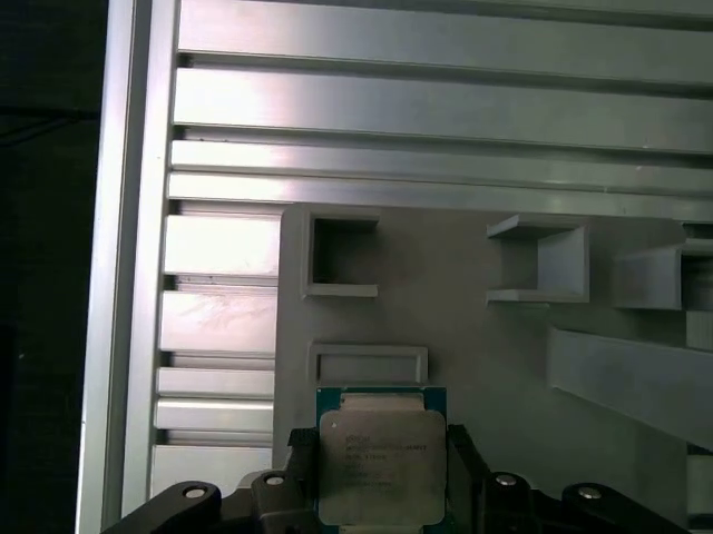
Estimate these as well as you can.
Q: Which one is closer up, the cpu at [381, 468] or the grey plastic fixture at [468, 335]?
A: I'd say the cpu.
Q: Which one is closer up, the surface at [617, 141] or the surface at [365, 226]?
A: I'd say the surface at [365, 226].
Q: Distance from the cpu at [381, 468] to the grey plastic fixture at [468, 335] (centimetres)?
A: That's roughly 10.2cm.
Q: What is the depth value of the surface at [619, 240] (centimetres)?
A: 23.6cm.
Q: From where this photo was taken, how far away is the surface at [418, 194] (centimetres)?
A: Depth: 23.9cm.
